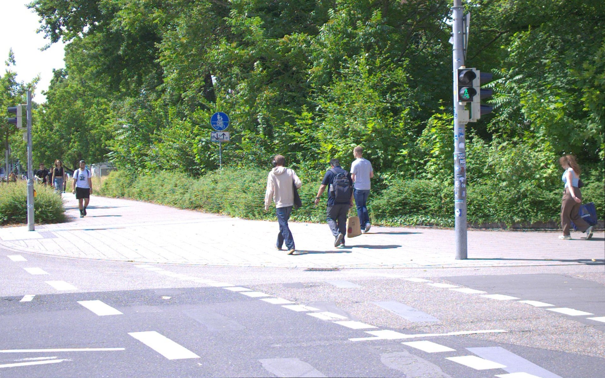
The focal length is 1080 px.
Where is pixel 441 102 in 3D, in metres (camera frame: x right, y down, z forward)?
(3.73, -2.16, 28.52)

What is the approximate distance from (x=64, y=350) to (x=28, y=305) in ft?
10.9

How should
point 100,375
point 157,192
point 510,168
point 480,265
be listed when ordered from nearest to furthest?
point 100,375
point 480,265
point 510,168
point 157,192

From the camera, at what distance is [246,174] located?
31330mm

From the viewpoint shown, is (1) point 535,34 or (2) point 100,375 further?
(1) point 535,34

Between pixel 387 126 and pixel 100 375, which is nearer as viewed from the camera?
pixel 100 375

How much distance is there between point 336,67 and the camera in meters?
28.4

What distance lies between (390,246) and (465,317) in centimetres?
937

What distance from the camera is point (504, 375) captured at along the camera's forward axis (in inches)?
305

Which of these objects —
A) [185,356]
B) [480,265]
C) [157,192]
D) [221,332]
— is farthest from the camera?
[157,192]

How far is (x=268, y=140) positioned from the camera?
30.9 metres

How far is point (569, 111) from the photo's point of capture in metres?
24.4

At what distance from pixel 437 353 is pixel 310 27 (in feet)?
76.5

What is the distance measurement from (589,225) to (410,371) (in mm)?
13898

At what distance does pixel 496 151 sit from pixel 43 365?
19.0 m

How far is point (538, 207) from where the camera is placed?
901 inches

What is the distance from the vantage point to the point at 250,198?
28108mm

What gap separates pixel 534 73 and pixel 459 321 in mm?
18806

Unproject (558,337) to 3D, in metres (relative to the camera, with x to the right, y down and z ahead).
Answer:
(2.26, 1.33, 9.43)

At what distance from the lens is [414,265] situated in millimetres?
17472

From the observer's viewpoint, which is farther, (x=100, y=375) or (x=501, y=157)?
(x=501, y=157)

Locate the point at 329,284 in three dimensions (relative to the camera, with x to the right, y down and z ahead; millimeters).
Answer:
(367, 1268, 13903)

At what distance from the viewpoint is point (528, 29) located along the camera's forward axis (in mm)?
31126
